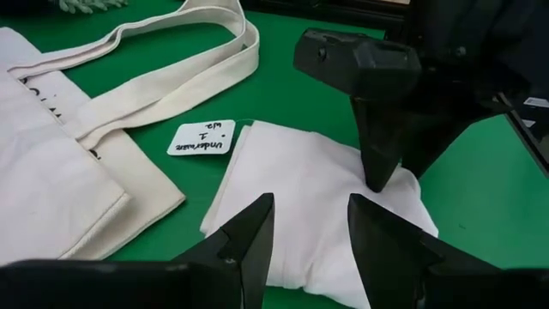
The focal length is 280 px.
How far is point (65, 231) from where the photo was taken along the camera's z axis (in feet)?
0.49

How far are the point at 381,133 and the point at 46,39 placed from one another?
360 millimetres

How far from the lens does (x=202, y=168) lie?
20.5 cm

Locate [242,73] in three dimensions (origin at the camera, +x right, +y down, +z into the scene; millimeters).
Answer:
(-35, -84, 279)

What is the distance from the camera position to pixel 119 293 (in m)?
0.04

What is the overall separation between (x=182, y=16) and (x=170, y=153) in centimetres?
21.1

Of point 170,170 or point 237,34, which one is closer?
point 170,170

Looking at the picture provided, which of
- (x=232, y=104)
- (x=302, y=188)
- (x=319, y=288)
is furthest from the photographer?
(x=232, y=104)

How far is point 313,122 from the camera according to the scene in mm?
251

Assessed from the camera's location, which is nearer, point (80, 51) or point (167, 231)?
point (167, 231)

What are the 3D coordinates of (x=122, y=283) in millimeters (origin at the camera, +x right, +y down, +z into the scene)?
(-20, 17, 36)

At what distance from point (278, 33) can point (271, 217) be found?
0.32 metres

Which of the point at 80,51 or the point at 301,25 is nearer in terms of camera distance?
the point at 80,51

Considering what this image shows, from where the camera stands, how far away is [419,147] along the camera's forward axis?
0.19 metres

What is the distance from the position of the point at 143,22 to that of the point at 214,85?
0.14m

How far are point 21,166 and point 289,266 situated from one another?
0.603 feet

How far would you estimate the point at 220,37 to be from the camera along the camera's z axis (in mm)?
339

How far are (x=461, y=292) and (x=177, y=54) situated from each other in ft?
1.07

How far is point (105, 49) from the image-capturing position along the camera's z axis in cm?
29.0

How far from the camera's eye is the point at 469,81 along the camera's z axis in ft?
0.47

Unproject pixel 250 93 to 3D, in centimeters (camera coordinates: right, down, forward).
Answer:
(-2.5, -6.2, 27.1)

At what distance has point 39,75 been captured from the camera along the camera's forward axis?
0.829 feet

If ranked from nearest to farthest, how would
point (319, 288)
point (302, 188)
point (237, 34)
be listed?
1. point (319, 288)
2. point (302, 188)
3. point (237, 34)
